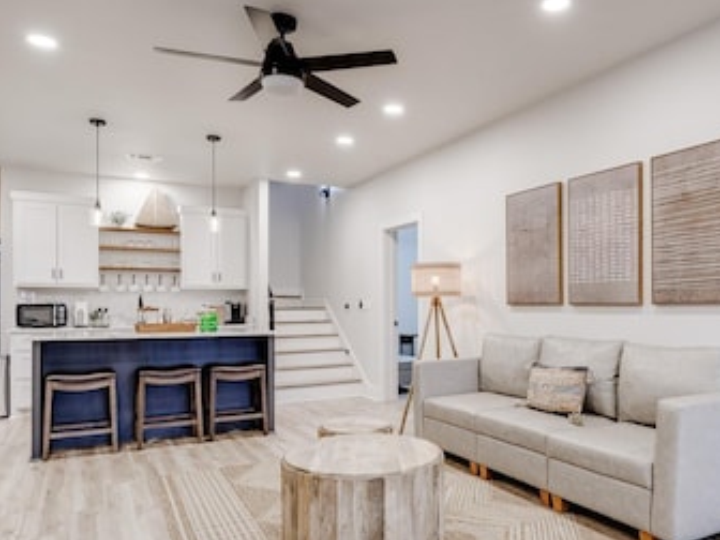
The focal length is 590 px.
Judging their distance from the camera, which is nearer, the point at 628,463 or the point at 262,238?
the point at 628,463

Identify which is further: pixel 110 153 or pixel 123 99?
pixel 110 153

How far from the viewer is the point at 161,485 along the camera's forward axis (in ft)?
13.1

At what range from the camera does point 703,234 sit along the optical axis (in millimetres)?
3347

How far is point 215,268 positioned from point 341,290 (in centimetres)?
178

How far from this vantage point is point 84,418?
5.13m

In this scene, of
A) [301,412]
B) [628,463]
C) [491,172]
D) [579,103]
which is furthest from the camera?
[301,412]

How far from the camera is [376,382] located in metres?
7.47

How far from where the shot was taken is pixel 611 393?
3.61 m

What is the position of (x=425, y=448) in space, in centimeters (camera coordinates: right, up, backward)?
(33, -89, -288)

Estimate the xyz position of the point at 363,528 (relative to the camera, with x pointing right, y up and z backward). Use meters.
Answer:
(0.02, -1.09, -2.44)

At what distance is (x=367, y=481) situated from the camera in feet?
8.02

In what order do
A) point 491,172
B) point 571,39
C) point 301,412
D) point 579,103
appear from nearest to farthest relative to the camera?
point 571,39 < point 579,103 < point 491,172 < point 301,412

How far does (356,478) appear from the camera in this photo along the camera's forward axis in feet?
8.04

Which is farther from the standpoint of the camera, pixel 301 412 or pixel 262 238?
pixel 262 238

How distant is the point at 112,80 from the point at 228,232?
3.63m

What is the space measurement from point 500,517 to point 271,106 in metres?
3.62

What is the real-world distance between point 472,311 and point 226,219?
392cm

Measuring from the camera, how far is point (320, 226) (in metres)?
9.49

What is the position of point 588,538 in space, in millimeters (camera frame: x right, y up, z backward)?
(1163, -1367, -2844)

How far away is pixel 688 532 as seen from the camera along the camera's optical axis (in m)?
2.54

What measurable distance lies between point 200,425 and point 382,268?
3099 mm

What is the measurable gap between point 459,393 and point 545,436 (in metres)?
1.38
